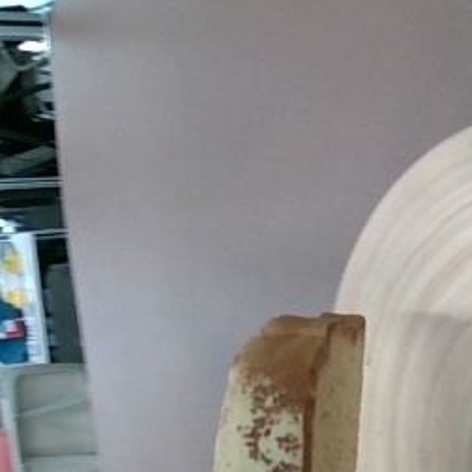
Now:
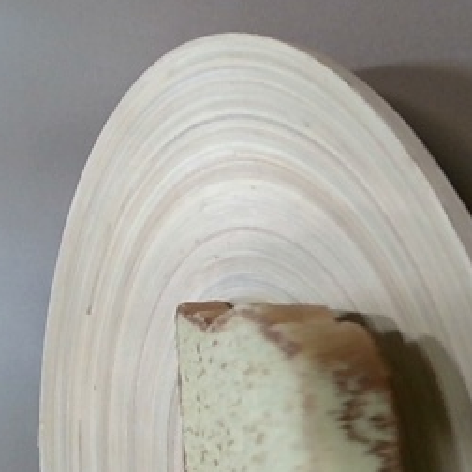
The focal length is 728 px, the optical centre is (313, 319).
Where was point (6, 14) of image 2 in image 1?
[200, 70]
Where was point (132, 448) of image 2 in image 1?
out of view
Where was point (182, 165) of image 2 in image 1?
out of view
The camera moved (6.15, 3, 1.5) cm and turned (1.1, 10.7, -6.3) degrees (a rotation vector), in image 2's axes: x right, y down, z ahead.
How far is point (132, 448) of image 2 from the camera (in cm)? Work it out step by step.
Same point in image 1: out of view, so can't triangulate
Estimated depth ≈ 32.3 cm
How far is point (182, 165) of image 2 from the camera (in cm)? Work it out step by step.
Same point in image 1: out of view, so can't triangulate
Estimated depth ≈ 26.0 cm
